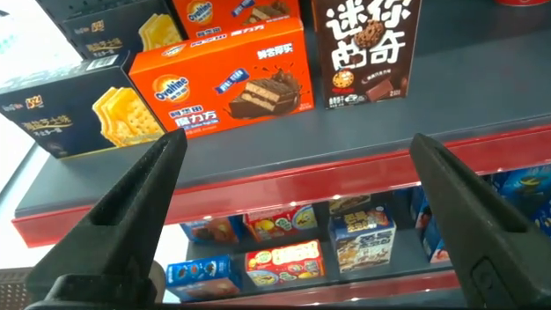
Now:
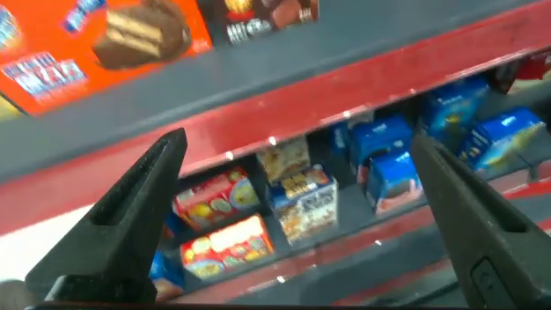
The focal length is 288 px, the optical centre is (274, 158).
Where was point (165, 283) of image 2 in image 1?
[228, 282]
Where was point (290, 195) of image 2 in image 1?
[350, 230]
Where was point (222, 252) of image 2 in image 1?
[280, 266]
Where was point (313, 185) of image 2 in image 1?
[374, 225]
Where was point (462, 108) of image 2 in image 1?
[544, 173]
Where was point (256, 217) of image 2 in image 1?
[315, 242]
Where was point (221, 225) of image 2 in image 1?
[282, 241]
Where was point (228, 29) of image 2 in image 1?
[330, 99]
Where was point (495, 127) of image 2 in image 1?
out of view
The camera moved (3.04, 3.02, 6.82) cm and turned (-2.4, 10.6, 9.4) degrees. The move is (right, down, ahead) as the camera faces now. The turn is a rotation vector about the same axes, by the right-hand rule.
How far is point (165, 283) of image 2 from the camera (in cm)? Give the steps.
Same point in image 1: (228, 282)
Lens distortion: small
Without the rotation = (228, 282) rotated by (2.4, -10.6, -9.4) degrees = (194, 283)
Shift in x = 194 - 165 = 29 px
Pixels from centre = 194 - 274 = -80 px
Depth = (focal length × move right - pixels from centre × move ahead) / shift = (288 × 3.04 - (-80) × 6.82) / 29 = (875.52 - (-545.6)) / 29 = 1421.12 / 29 = 49.0 cm
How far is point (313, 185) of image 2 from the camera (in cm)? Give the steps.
Same point in image 1: (374, 225)
Lens distortion: small
Without the rotation = (374, 225) rotated by (2.4, -10.6, -9.4) degrees = (325, 198)
Shift in y = 198 - 185 = 13 px
Pixels from centre = 198 - 158 = 40 px
Depth = (focal length × move down - pixels from centre × move ahead) / shift = (288 × 3.02 - 40 × 6.82) / 13 = (869.76 - 272.8) / 13 = 596.96 / 13 = 45.9 cm
